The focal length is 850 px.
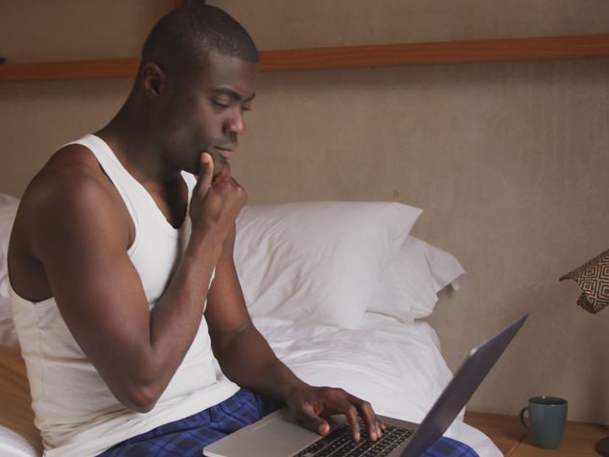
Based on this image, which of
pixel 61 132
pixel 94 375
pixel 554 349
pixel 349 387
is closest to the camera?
pixel 94 375

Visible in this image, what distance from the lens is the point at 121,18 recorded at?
2845 mm

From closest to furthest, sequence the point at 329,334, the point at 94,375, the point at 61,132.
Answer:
the point at 94,375, the point at 329,334, the point at 61,132

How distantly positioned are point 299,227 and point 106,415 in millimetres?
1181

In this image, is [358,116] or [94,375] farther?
[358,116]

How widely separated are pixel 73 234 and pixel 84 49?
6.59ft

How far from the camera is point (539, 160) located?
2.35 metres

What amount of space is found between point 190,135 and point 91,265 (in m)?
0.25

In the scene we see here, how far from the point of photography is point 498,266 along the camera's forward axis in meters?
2.41

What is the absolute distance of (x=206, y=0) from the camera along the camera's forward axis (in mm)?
2707

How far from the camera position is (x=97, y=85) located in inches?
112

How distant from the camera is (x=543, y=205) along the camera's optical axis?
2354 millimetres

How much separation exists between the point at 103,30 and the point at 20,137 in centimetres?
48

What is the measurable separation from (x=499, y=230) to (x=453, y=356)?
1.27 ft

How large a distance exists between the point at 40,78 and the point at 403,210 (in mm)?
1321

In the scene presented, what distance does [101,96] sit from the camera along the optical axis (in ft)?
9.32

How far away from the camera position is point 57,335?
1.14 meters

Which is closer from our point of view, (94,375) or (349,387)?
(94,375)

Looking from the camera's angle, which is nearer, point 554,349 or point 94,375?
point 94,375

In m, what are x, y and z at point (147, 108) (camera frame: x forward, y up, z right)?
(1.20, 0.17, -0.22)

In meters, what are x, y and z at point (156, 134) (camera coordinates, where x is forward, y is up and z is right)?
(1.21, 0.13, -0.21)

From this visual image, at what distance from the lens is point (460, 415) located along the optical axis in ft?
6.43

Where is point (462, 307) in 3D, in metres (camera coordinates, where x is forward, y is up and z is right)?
(2.45, -0.23, 0.45)
